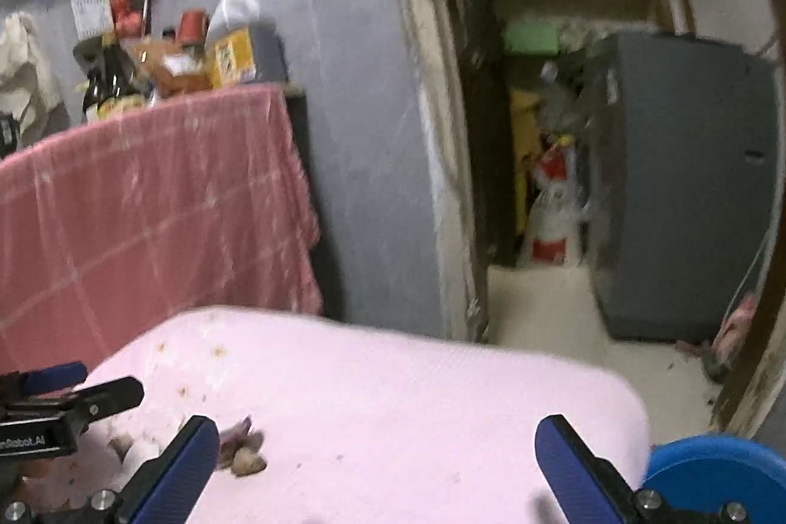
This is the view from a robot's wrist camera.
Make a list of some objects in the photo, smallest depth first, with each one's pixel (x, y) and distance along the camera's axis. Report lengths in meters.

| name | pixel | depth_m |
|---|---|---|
| brown food scrap | [246, 461] | 0.190 |
| brown food scrap | [227, 452] | 0.196 |
| brown food scrap | [121, 444] | 0.213 |
| brown food package | [147, 54] | 0.450 |
| dark glass bottle | [120, 95] | 0.501 |
| dark glass bottle | [95, 93] | 0.515 |
| green box | [527, 38] | 1.109 |
| white plastic bag | [552, 236] | 1.322 |

